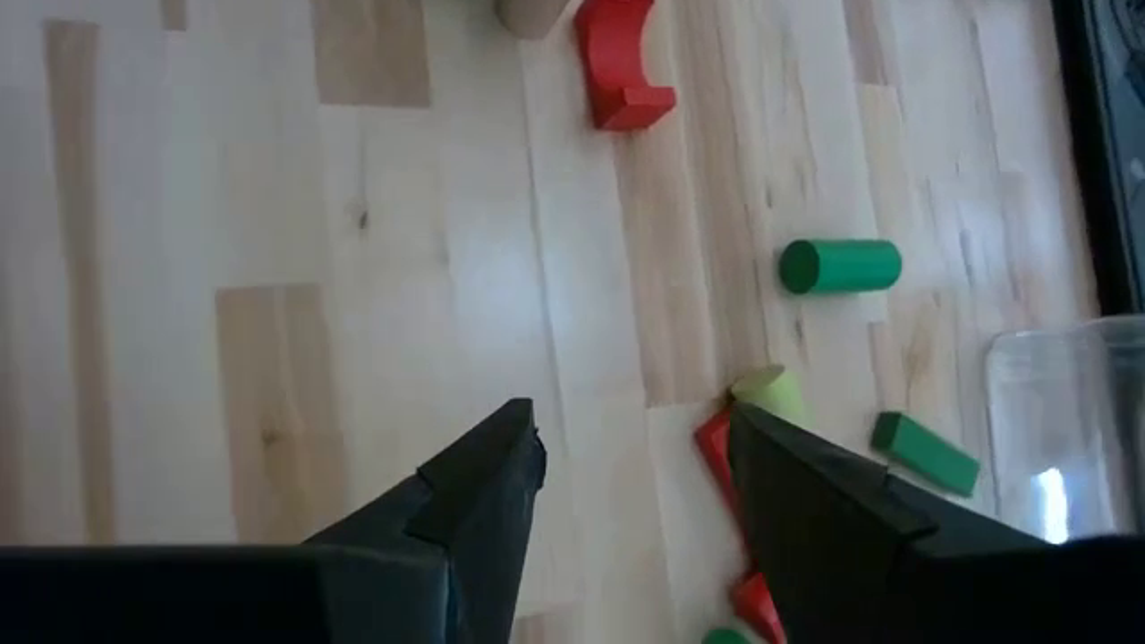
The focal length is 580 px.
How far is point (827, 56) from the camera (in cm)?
35.4
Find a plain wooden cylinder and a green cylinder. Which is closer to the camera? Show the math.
Plain wooden cylinder: at (526, 27), depth ≈ 26.8 cm
Green cylinder: at (825, 265), depth ≈ 30.0 cm
Depths: 26.8 < 30.0
Answer: plain wooden cylinder
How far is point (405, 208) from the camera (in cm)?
24.7
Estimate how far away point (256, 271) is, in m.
0.223
